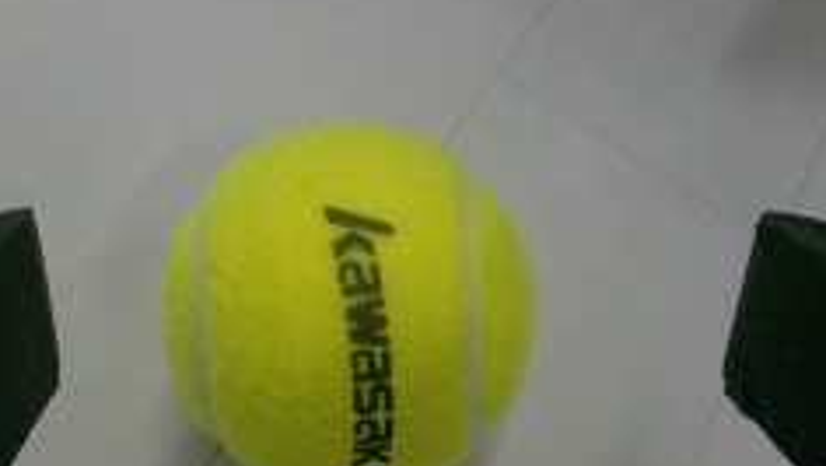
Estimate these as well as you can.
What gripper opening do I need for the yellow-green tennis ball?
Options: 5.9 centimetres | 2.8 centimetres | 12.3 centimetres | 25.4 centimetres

5.9 centimetres

